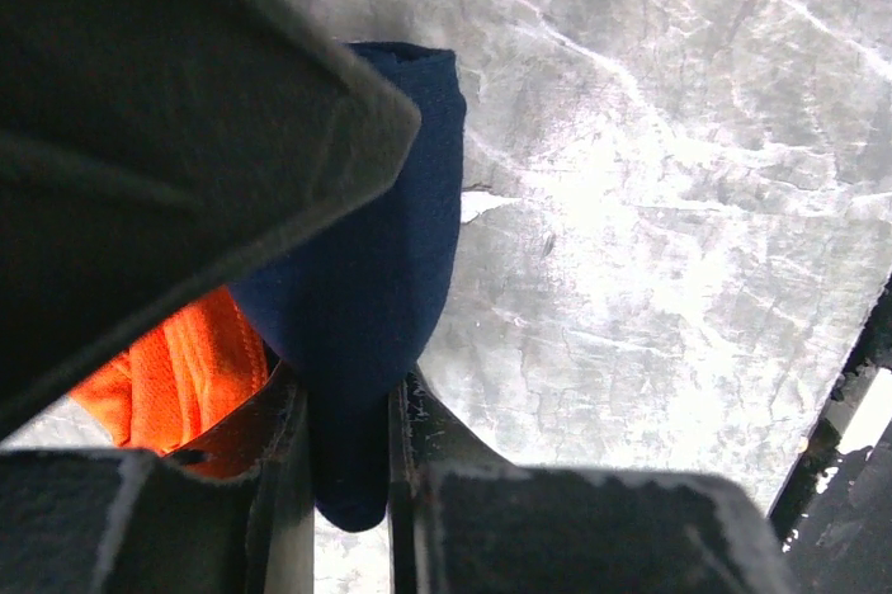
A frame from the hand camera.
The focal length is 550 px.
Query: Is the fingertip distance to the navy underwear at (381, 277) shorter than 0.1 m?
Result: Yes
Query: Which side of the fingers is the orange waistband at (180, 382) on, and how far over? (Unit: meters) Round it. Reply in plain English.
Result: The lateral offset of the orange waistband at (180, 382) from the gripper fingertips is 0.05 m to the left.
